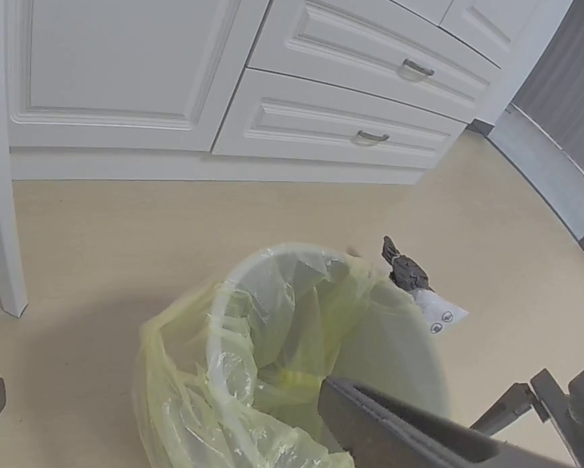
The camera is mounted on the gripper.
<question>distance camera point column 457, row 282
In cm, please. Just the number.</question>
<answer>93.3</answer>
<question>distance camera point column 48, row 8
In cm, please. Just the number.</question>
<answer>29.7</answer>
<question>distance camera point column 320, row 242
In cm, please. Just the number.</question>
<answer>75.6</answer>
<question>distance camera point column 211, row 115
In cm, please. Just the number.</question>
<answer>56.9</answer>
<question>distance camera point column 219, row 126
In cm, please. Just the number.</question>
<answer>59.7</answer>
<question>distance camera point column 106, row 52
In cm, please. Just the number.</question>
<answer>38.4</answer>
